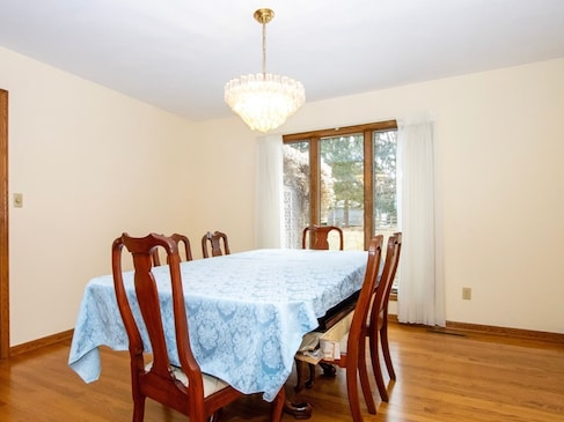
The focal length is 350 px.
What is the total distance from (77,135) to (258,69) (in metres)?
1.81

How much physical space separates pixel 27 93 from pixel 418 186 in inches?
142

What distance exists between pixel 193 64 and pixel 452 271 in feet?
10.1

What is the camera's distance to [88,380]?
151 centimetres

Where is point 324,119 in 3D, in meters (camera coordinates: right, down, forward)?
(0.47, -1.03, 4.10)

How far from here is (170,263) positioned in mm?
1117

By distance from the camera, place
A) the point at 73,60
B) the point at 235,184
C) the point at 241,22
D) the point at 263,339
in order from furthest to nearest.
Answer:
the point at 235,184
the point at 73,60
the point at 241,22
the point at 263,339

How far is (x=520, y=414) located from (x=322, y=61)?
110 inches

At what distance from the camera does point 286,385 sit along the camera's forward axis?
221 cm

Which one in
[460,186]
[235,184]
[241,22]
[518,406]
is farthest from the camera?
[235,184]

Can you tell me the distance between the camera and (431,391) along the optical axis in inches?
85.1

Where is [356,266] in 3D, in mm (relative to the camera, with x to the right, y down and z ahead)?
(437, 335, 2133)

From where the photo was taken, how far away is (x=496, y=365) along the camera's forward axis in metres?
2.58

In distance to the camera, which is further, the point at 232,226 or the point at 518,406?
the point at 232,226

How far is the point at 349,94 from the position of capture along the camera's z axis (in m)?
3.94

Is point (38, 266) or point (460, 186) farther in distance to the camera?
point (460, 186)

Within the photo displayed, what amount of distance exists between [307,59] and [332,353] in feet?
8.00

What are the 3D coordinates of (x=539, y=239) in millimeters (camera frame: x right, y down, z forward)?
(2240, 260, 3242)

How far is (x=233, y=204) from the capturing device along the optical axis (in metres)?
4.58

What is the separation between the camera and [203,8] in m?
2.29

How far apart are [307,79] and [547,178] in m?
2.29

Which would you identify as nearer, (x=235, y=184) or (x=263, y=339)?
(x=263, y=339)

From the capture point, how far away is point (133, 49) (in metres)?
2.79
